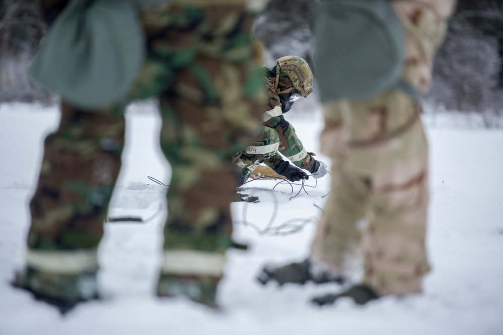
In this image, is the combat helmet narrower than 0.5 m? yep
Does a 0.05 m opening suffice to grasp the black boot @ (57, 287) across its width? nope
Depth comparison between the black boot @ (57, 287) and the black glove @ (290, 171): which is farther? the black glove
